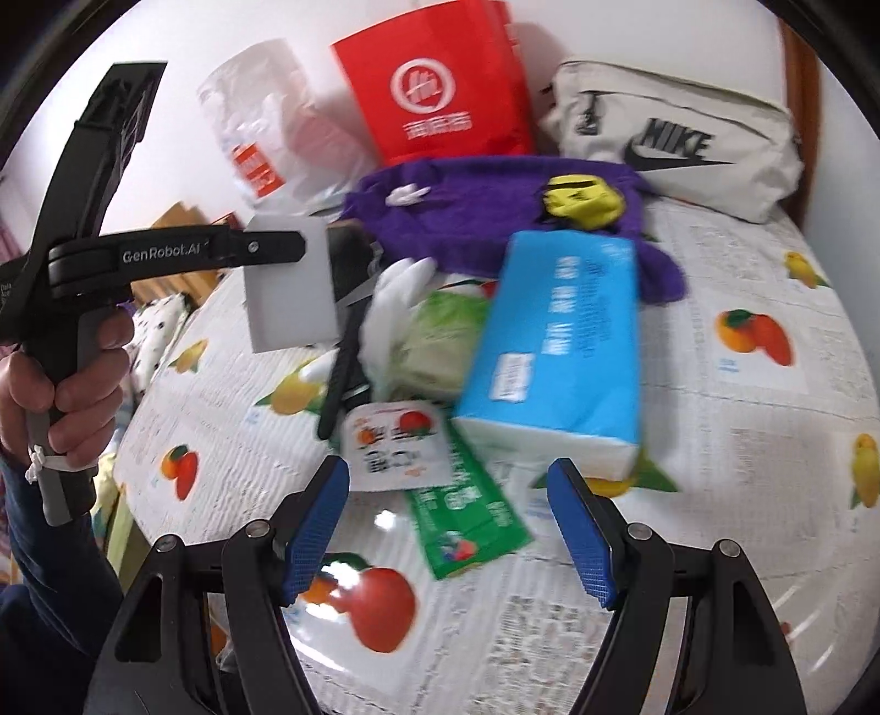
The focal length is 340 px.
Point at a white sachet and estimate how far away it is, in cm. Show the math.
Position in the image: (394, 446)
Opposite edges: (340, 450), (450, 442)
Size in pixels = √((450 - 340)² + (450 - 442)²) = 110 px
Actual size ≈ 6.9 cm
Depth = focal length × actual size / size in pixels = 340 × 6.9 / 110 = 21.3 cm
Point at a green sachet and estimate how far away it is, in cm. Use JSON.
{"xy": [468, 523], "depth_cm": 17.3}
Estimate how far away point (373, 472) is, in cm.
19.1
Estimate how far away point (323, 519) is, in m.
0.081
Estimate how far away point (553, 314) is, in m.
0.174
